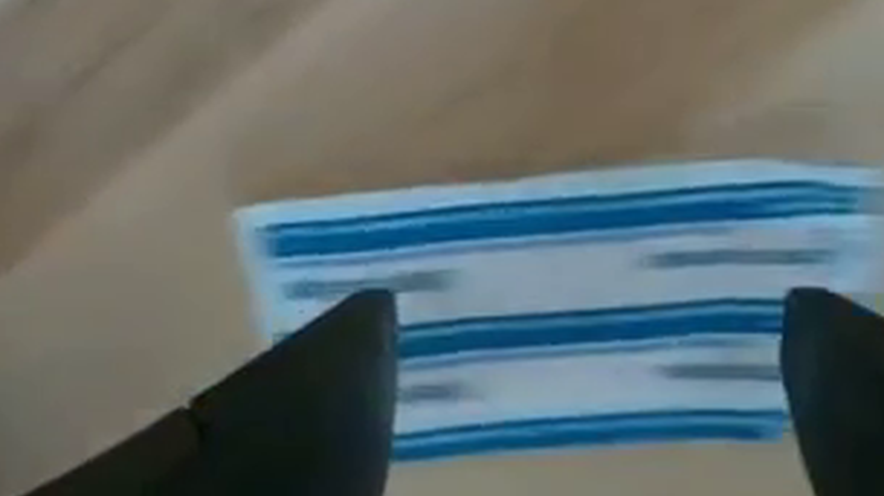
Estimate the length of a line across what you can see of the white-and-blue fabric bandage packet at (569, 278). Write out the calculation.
Real span ≈ 4.1 cm
Edge pixels: (564, 176), (579, 445)
Apparent span = √((579 − 564)² + (445 − 176)²) = 269 px
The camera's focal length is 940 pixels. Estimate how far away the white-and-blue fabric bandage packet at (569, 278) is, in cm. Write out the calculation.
Depth = focal length × real span ÷ apparent span = 940 × 4.1 ÷ 269 = 14.3 cm
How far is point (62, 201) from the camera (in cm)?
14.0
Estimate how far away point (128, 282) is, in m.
0.142
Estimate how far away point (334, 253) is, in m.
0.137
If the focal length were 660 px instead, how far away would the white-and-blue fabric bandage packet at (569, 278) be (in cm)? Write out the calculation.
Depth = focal length × real span ÷ apparent span = 660 × 4.1 ÷ 269 = 10.1 cm
